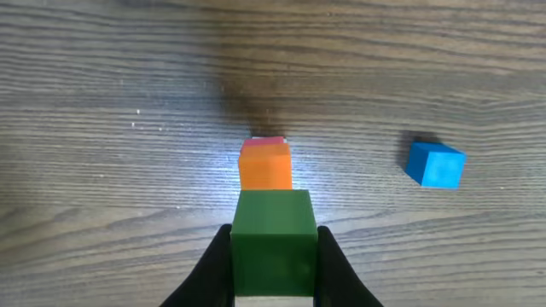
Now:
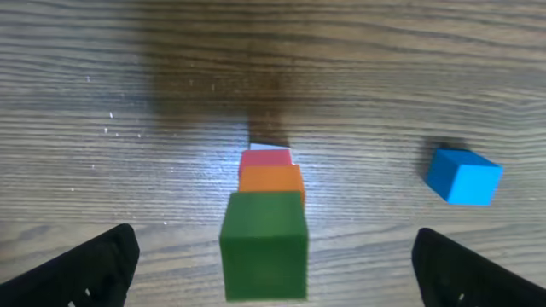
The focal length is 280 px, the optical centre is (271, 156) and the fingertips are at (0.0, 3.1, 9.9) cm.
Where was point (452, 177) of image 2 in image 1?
[424, 164]
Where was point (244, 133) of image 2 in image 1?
[248, 127]
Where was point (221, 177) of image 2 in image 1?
[227, 166]
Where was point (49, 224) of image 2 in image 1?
[80, 207]
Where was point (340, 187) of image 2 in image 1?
[331, 175]
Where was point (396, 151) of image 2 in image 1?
[377, 143]
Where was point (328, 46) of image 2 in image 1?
[316, 55]
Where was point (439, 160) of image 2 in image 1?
[415, 152]
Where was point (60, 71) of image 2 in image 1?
[99, 75]
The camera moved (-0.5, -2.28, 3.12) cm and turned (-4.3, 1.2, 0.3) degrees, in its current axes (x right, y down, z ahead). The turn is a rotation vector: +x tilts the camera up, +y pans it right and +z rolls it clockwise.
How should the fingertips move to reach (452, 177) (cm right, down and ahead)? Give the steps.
Same point in image 1: (424, 164)
Lens distortion: small
With the camera's turn undone = (424, 164) rotated by (4.3, -1.2, -0.3) degrees = (417, 142)
Shift in x = 417 - 452 = -35 px
Pixels from centre = 417 - 271 = 146 px
Depth = (focal length * move right - pixels from centre * move ahead) / shift = (280 * (-0.5) - 146 * 3.12) / (-35) = (-140 - 455.52) / (-35) = -595.52 / (-35) = 17.0 cm
Right of the camera = (x - centre x) * depth / focal length = (452 - 271) * 17.0 / 280 = 11.0 cm
Down from the camera = (y - centre y) * depth / focal length = (177 - 156) * 17.0 / 280 = 1.3 cm
Offset = (right, down, depth) - fingertips = (11.0, 1.3, 17.0) - (0.0, 3.1, 9.9) = (11.0, -1.8, 7.1) cm
Between the fingers? no
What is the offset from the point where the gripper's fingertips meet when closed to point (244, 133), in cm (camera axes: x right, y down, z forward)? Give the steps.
Same point in image 1: (248, 127)
Lens distortion: small
With the camera's turn undone = (248, 127) rotated by (4.3, -1.2, -0.3) degrees = (242, 106)
Shift in y = 106 - 133 = -27 px
Pixels from centre = 106 - 156 = -50 px
Depth = (focal length * move down - pixels from centre * move ahead) / shift = (280 * (-2.28) - (-50) * 3.12) / (-27) = (-638.4 - (-156)) / (-27) = -482.4 / (-27) = 17.9 cm
Right of the camera = (x - centre x) * depth / focal length = (244 - 271) * 17.9 / 280 = -1.7 cm
Down from the camera = (y - centre y) * depth / focal length = (133 - 156) * 17.9 / 280 = -1.5 cm
Offset = (right, down, depth) - fingertips = (-1.7, -1.5, 17.9) - (0.0, 3.1, 9.9) = (-1.7, -4.6, 8.0) cm
Between the fingers? no
